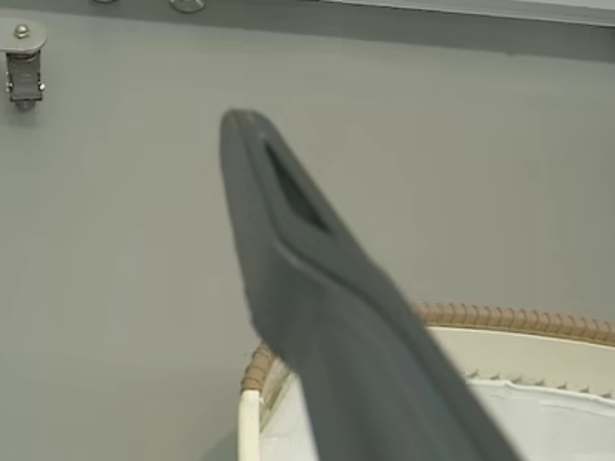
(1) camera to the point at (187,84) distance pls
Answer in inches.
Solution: I'd estimate 29.7 in.
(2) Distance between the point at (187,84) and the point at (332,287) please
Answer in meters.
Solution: approx 0.697 m
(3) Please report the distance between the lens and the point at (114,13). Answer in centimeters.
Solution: Around 79.7 cm.
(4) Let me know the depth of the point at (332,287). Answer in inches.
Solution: About 3.2 in.
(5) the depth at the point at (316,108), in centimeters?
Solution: It's roughly 77.5 cm from the lens.
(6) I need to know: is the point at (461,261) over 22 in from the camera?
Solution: Yes.
